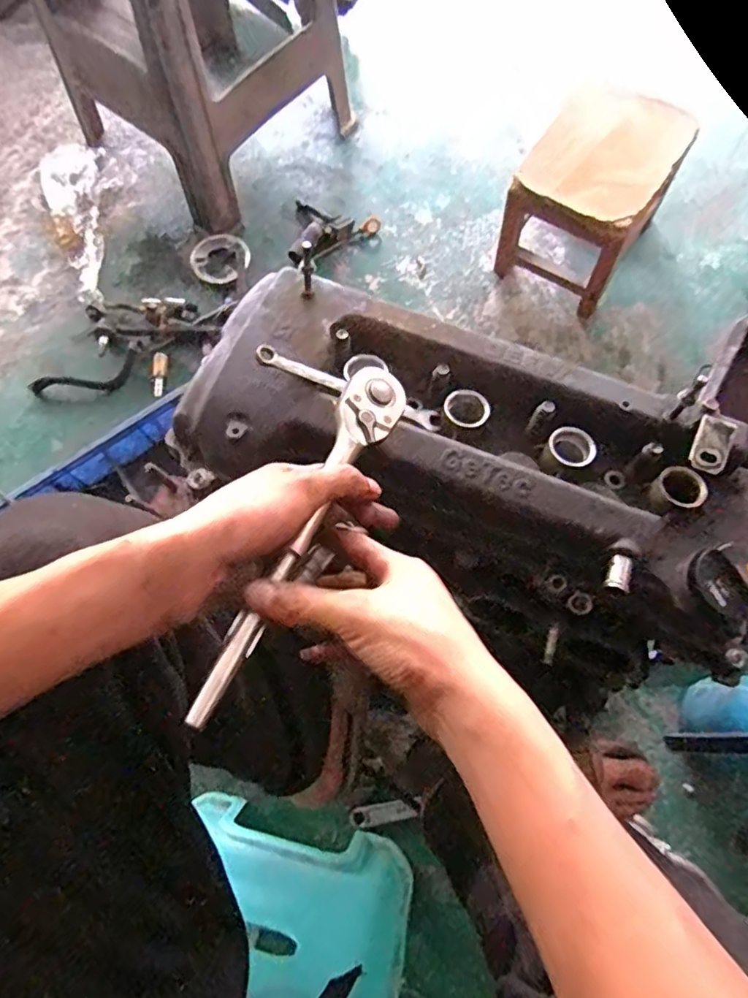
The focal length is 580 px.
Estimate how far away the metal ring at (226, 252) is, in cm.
123.3
